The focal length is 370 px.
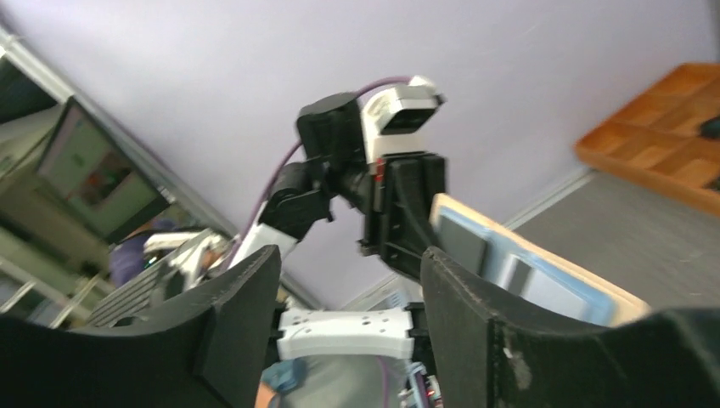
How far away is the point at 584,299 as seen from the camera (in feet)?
0.641

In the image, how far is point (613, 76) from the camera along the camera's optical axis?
717mm

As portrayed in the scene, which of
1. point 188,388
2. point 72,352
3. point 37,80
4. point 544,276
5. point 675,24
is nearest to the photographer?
point 72,352

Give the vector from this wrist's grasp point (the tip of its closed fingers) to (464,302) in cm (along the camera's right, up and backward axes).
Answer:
(2.9, -0.4, 6.2)

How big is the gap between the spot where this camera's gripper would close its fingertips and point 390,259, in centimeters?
18.6

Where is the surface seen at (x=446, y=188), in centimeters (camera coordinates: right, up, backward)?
(7.9, 1.8, -32.0)

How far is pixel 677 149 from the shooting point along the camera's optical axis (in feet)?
1.947

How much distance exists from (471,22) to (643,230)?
1.457 feet

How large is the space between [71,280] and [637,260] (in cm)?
445.0

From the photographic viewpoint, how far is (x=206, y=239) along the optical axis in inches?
26.46

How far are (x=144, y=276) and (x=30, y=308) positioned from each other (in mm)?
3749

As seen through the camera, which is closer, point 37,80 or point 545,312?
point 545,312

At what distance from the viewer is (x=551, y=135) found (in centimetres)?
76.7

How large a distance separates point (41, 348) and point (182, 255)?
73.7cm

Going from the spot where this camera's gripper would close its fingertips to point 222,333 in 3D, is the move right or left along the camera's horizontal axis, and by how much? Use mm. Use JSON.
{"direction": "left", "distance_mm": 27}

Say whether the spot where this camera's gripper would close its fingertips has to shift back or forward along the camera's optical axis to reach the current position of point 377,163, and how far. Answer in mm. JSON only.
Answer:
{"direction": "forward", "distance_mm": 161}

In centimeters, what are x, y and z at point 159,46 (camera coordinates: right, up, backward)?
(-32.3, 26.6, -59.8)

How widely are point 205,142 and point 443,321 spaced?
2.222 ft

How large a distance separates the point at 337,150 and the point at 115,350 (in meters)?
0.330

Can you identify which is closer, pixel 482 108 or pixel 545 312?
pixel 545 312

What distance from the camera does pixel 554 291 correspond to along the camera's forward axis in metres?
0.210

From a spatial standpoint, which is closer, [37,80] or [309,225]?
[309,225]

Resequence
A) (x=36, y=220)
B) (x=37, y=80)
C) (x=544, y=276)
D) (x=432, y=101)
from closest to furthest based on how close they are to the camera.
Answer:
(x=544, y=276) → (x=432, y=101) → (x=37, y=80) → (x=36, y=220)

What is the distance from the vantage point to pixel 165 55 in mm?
606

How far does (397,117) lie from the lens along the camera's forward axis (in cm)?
29.5

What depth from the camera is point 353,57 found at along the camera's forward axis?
648 mm

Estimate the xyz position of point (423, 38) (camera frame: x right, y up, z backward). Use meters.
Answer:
(0.120, 0.301, -0.648)
